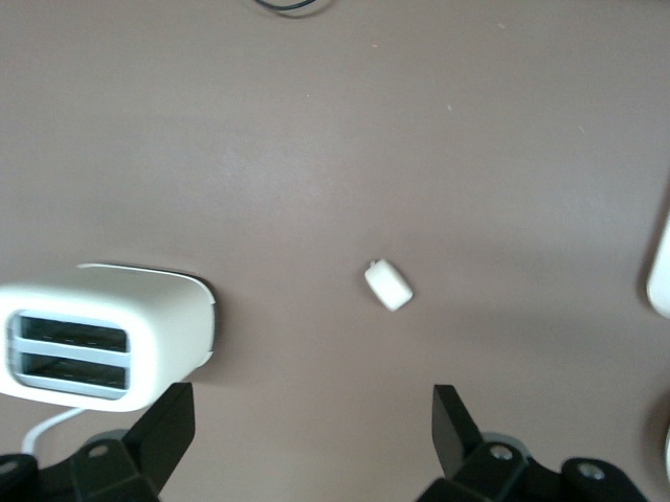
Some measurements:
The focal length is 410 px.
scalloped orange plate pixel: not visible
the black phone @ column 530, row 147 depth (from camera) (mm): not in view
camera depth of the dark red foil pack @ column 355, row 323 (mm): not in frame
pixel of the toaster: column 93, row 341
